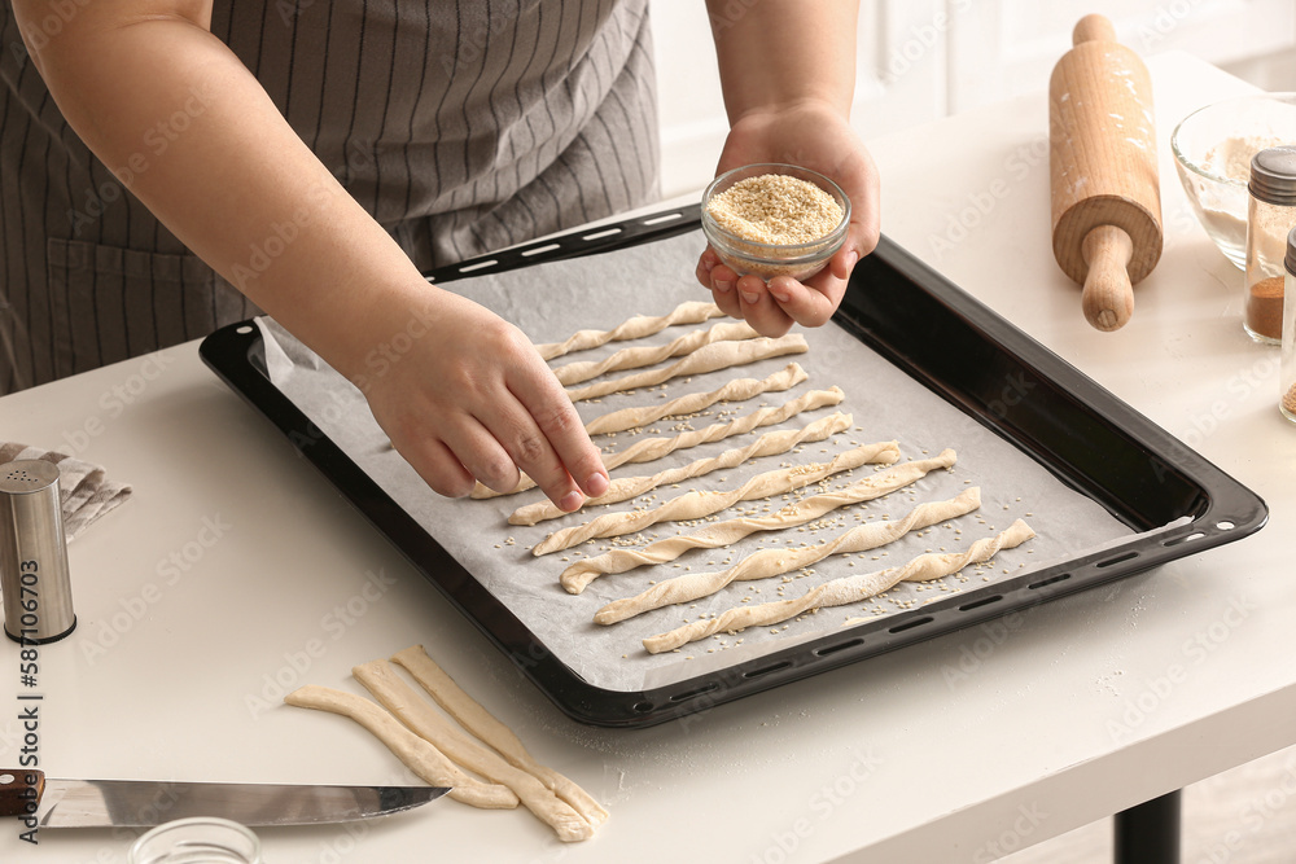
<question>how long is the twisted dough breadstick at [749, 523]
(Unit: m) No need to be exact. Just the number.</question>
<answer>0.21</answer>
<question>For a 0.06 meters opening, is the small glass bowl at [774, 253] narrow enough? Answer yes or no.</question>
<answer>no</answer>
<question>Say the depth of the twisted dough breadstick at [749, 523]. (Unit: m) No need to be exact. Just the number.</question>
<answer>1.11</answer>
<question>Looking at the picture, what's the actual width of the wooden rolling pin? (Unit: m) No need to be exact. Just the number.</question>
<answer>0.06</answer>
